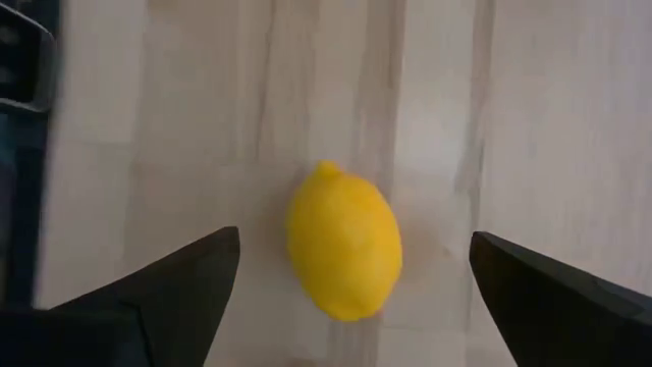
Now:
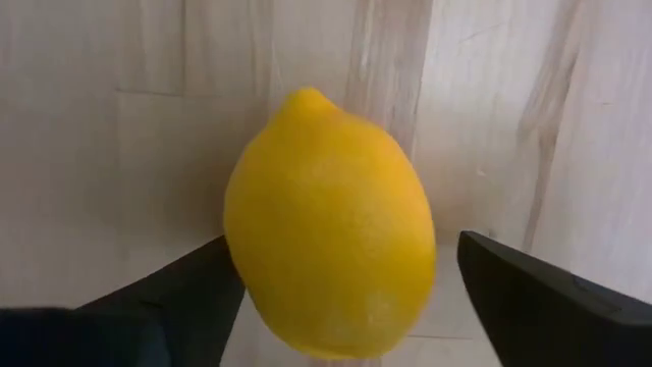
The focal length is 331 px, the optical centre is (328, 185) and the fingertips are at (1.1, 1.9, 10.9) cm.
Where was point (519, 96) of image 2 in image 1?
[452, 163]
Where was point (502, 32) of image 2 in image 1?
[439, 126]
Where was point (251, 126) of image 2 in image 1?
[293, 184]
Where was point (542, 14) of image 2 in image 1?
[460, 118]
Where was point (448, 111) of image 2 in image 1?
[411, 173]
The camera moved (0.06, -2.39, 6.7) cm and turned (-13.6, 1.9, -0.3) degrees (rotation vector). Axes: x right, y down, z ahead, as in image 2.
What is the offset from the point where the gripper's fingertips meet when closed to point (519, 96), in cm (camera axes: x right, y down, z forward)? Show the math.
In image 1: (452, 163)
Lens distortion: small
With the camera's turn undone = (452, 163) rotated by (13.6, -1.9, 0.3) degrees = (445, 83)
Shift in x = 445 - 519 = -74 px
Pixels from centre = 445 - 328 = 117 px
Depth = (focal length × move right - pixels from centre × move ahead) / shift = (331 × 0.06 - 117 × 6.7) / (-74) = (19.86 - 783.9) / (-74) = -764.04 / (-74) = 10.3 cm
Right of the camera = (x - centre x) × depth / focal length = (519 - 328) × 10.3 / 331 = 5.9 cm
Down from the camera = (y - centre y) × depth / focal length = (96 - 185) × 10.3 / 331 = -2.8 cm
Offset = (right, down, depth) - fingertips = (5.9, -2.8, 10.3) - (1.1, 1.9, 10.9) = (4.8, -4.7, -0.6) cm
Would closing now pinch that exact spot? no
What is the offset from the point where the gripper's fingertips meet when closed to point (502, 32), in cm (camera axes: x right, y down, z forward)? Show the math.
In image 1: (439, 126)
Lens distortion: small
With the camera's turn undone = (439, 126) rotated by (13.6, -1.9, 0.3) degrees = (435, 41)
Shift in x = 435 - 502 = -67 px
Pixels from centre = 435 - 328 = 107 px
Depth = (focal length × move right - pixels from centre × move ahead) / shift = (331 × 0.06 - 107 × 6.7) / (-67) = (19.86 - 716.9) / (-67) = -697.04 / (-67) = 10.4 cm
Right of the camera = (x - centre x) × depth / focal length = (502 - 328) × 10.4 / 331 = 5.5 cm
Down from the camera = (y - centre y) × depth / focal length = (32 - 185) × 10.4 / 331 = -4.8 cm
Offset = (right, down, depth) - fingertips = (5.5, -4.8, 10.4) - (1.1, 1.9, 10.9) = (4.4, -6.7, -0.5) cm
Would closing now pinch that exact spot? no
